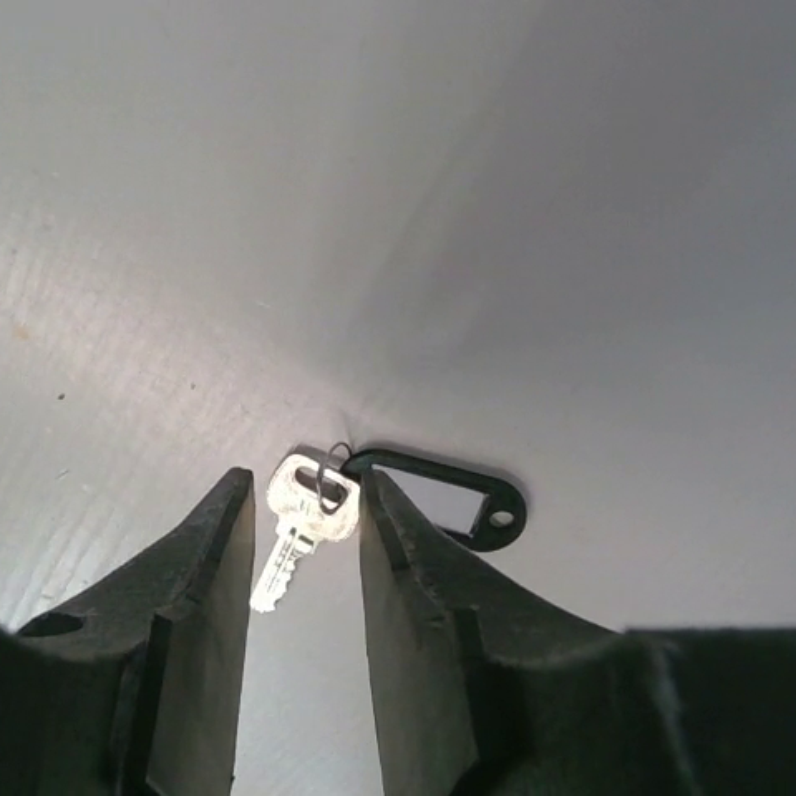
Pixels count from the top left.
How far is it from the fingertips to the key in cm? 4.4 cm
